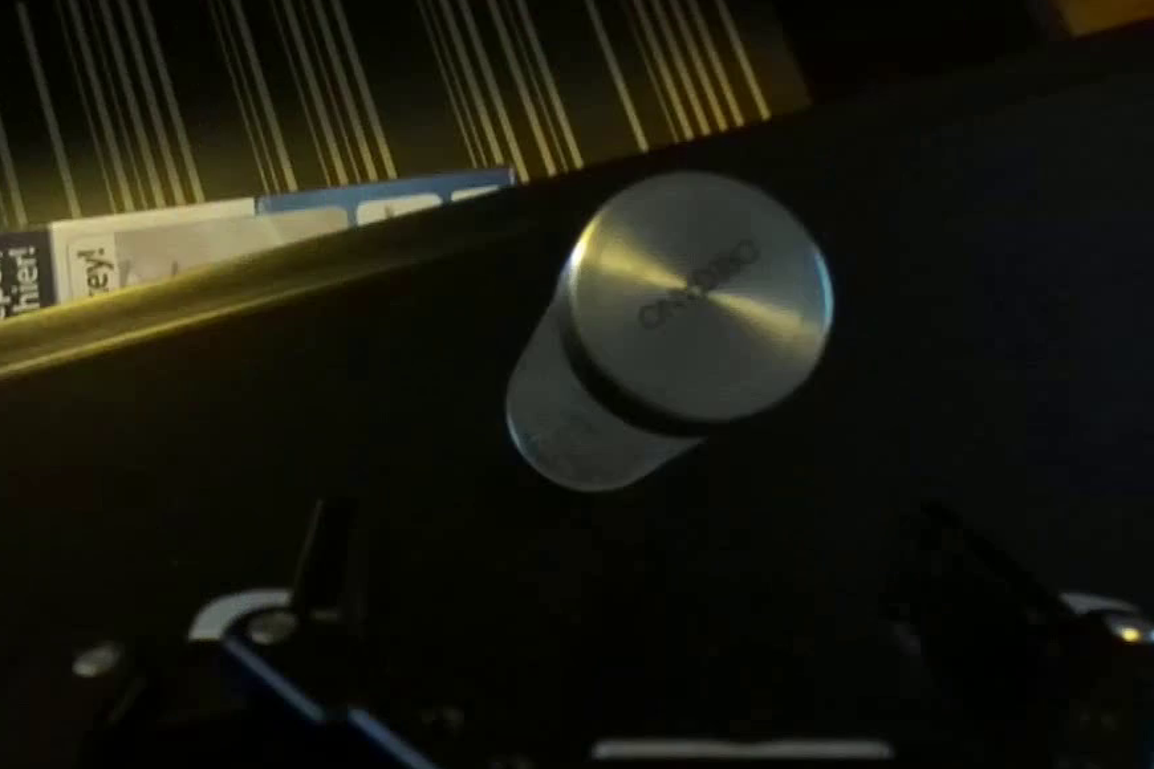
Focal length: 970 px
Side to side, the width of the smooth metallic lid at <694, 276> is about 4 centimeters.
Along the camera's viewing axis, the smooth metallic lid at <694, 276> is 16 centimeters out.
